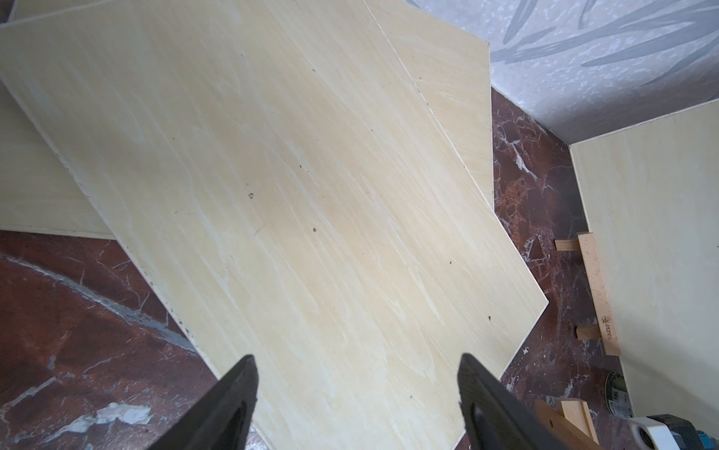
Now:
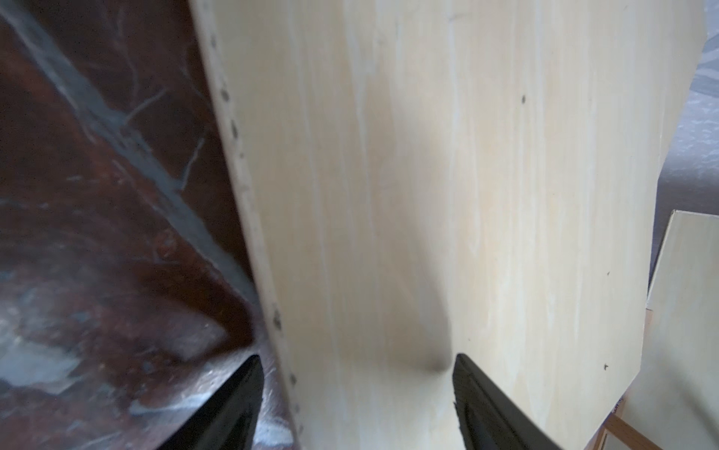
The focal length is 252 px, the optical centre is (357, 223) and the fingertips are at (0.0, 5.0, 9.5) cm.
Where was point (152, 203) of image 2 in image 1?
[157, 336]
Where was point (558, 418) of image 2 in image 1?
[446, 369]
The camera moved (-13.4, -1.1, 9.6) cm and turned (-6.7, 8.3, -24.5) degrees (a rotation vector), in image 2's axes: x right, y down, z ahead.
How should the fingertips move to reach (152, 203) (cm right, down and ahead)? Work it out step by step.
Match in image 1: (157, 336)
Lens distortion: small
With the camera's turn undone = (157, 336) rotated by (6.7, -8.3, 24.5) degrees = (69, 206)
Shift in x = 69 - 152 = -83 px
Pixels from centre = 69 - 357 = -288 px
Depth = (focal length · move right - pixels from centre · move ahead) / shift = (252 · (-13.4) - (-288) · 9.6) / (-83) = (-3376.8 - (-2764.8)) / (-83) = -612 / (-83) = 7.4 cm
Right of the camera = (x - centre x) · depth / focal length = (152 - 357) · 7.4 / 252 = -6.0 cm
Down from the camera = (y - centre y) · depth / focal length = (203 - 223) · 7.4 / 252 = -0.6 cm
From the fingertips = (right, down, depth) - fingertips = (-6.0, -0.6, 7.4) - (0.0, 5.0, 9.5) = (-6.0, -5.6, -2.1) cm
If I closed now, would that point be between the fingertips? no
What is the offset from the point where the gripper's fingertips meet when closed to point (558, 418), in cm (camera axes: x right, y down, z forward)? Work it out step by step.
Match in image 1: (446, 369)
Lens distortion: small
With the camera's turn undone = (446, 369) rotated by (6.7, -8.3, 24.5) degrees = (348, 344)
Shift in x = 348 - 558 = -210 px
Pixels from centre = 348 - 357 = -9 px
Depth = (focal length · move right - pixels from centre · move ahead) / shift = (252 · (-13.4) - (-9) · 9.6) / (-210) = (-3376.8 - (-86.4)) / (-210) = -3290.4 / (-210) = 15.7 cm
Right of the camera ≈ 12.6 cm
Down from the camera ≈ 11.4 cm
From the fingertips = (right, down, depth) - fingertips = (12.6, 11.4, 15.7) - (0.0, 5.0, 9.5) = (12.6, 6.4, 6.2) cm
If I closed now, would that point be between the fingertips? no
